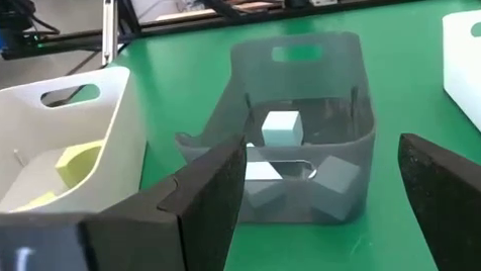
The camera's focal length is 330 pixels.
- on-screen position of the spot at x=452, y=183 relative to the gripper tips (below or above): below
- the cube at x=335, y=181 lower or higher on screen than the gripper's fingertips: lower
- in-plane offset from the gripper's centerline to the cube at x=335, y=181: 0.8 in right; 2.9 in down
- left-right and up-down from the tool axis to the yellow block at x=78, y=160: 8.0 in left; 4.2 in down
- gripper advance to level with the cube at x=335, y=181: 3.3 in
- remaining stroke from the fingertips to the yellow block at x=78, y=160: 6.3 in
